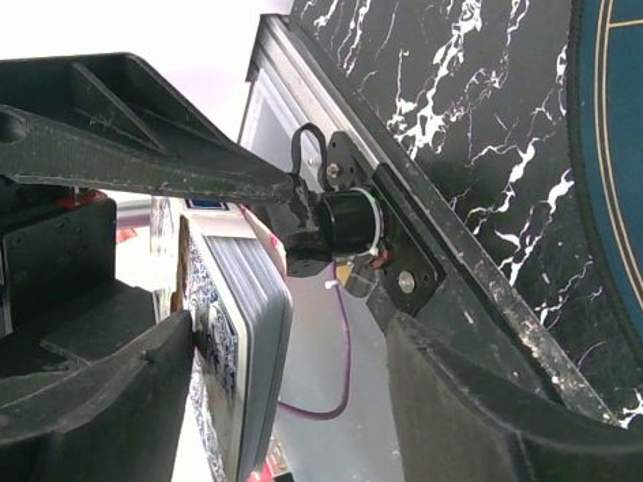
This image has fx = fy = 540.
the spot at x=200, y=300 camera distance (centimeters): 13.8
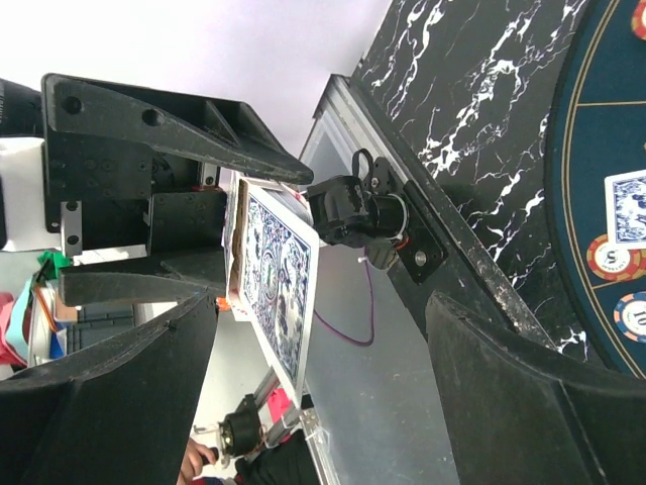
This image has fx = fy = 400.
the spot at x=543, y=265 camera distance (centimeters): 39.9
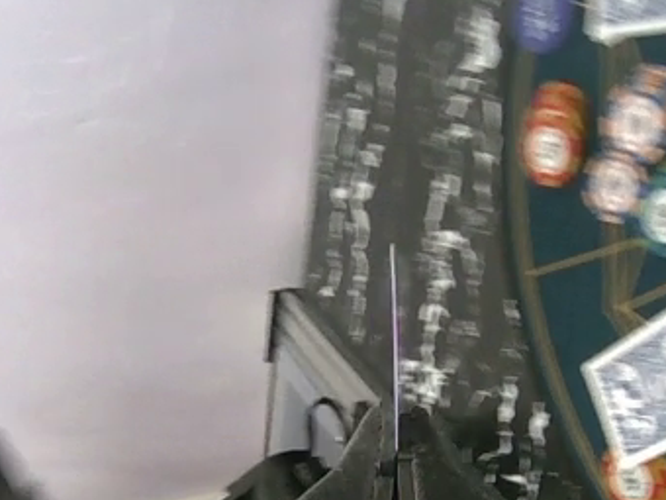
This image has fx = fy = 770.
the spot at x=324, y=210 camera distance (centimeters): 77.0
